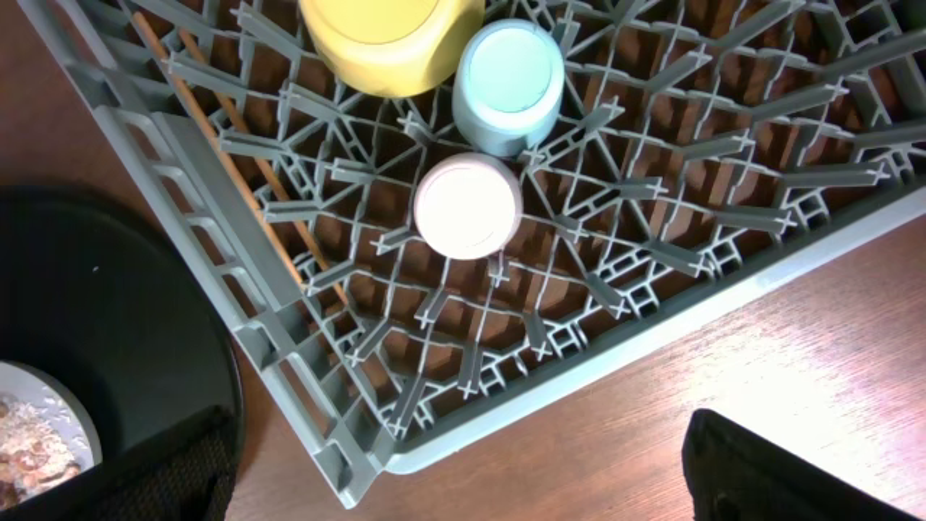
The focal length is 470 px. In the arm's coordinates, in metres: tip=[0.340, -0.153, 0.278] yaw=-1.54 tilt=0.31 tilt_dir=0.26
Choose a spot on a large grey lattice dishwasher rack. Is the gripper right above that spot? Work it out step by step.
Large grey lattice dishwasher rack: pixel (709, 181)
Where the gripper would land: (486, 263)
Offset right in the image ≈ 0.167 m
Offset up in the image ≈ 0.062 m
Image right, in the arm's axes = (cos(yaw), sin(yaw)) = (cos(-1.54), sin(-1.54)) = (0.031, -1.000)
Image up, in the arm's axes = (-sin(yaw), cos(yaw)) = (1.000, 0.031)
Move = offset right × image right + offset up × image up = 0.167 × (0.031, -1.000) + 0.062 × (1.000, 0.031) = (0.067, -0.165) m
New position = tip + move = (0.340, -0.153) + (0.067, -0.165) = (0.407, -0.318) m
Distance to move = √(0.067² + (-0.165)²) = 0.178 m
Lined up (within 0.02 m)? 0.178 ≥ 0.02, so no
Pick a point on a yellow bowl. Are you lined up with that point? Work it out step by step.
Yellow bowl: pixel (391, 42)
Where the gripper would land: (486, 263)
Offset right in the image ≈ -0.055 m
Offset up in the image ≈ 0.137 m
Image right, in the arm's axes = (cos(yaw), sin(yaw)) = (cos(-1.54), sin(-1.54)) = (0.031, -1.000)
Image up, in the arm's axes = (-sin(yaw), cos(yaw)) = (1.000, 0.031)
Move = offset right × image right + offset up × image up = -0.055 × (0.031, -1.000) + 0.137 × (1.000, 0.031) = (0.135, 0.059) m
New position = tip + move = (0.340, -0.153) + (0.135, 0.059) = (0.475, -0.094) m
Distance to move = √(0.135² + 0.059²) = 0.147 m
Lined up (within 0.02 m)? 0.147 ≥ 0.02, so no
